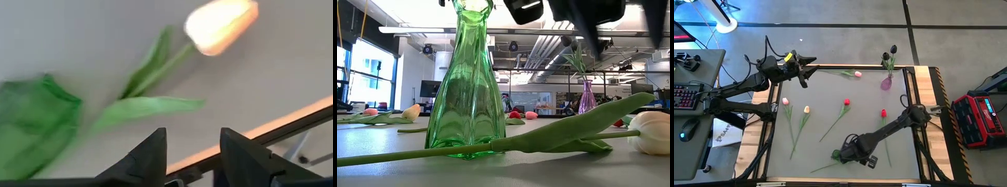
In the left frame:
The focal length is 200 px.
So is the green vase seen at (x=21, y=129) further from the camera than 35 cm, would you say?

no

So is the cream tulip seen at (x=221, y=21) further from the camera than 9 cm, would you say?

yes

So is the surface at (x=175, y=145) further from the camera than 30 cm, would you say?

no

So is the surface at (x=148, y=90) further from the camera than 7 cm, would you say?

yes

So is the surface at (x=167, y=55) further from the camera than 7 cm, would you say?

yes

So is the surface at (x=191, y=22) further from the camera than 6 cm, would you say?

yes

